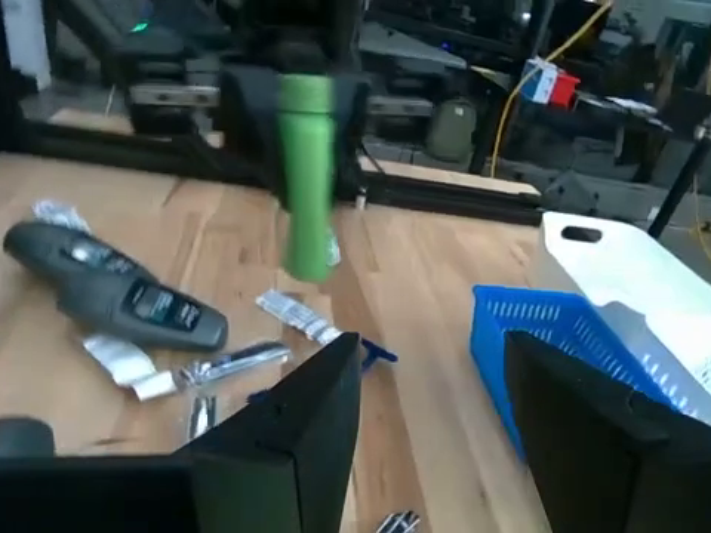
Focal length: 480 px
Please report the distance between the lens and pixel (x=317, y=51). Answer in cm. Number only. 27.6
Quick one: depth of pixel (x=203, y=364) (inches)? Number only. 13.4
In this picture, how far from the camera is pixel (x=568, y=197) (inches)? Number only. 128.4
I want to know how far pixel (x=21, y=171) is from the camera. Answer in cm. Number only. 53.8
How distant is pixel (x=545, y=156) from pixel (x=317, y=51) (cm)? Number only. 334.0
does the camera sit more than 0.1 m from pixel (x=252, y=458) no
